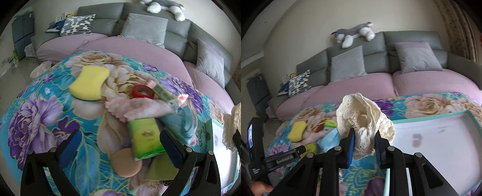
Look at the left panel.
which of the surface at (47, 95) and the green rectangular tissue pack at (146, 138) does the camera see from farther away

The surface at (47, 95) is further away.

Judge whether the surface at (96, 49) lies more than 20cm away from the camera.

yep

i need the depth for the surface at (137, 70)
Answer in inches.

I'd estimate 12.0in.

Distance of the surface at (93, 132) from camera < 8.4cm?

nope

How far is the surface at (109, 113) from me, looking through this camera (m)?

0.192m.

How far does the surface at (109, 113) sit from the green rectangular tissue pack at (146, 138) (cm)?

9.5cm or so.

